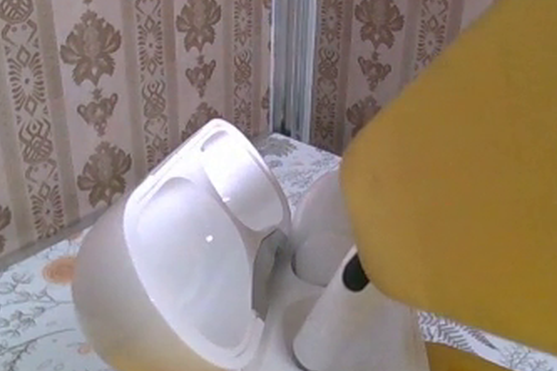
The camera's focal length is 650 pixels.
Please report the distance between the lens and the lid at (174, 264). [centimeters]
6.9 centimeters
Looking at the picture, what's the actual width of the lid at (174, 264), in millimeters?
22 millimeters
